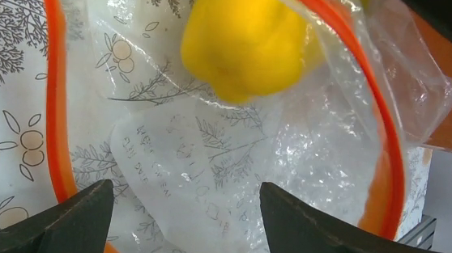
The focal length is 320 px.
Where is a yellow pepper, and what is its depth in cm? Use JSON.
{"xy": [248, 46], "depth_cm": 14.3}
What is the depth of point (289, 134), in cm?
25.6
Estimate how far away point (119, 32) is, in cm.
15.6
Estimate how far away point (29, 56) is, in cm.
13.4
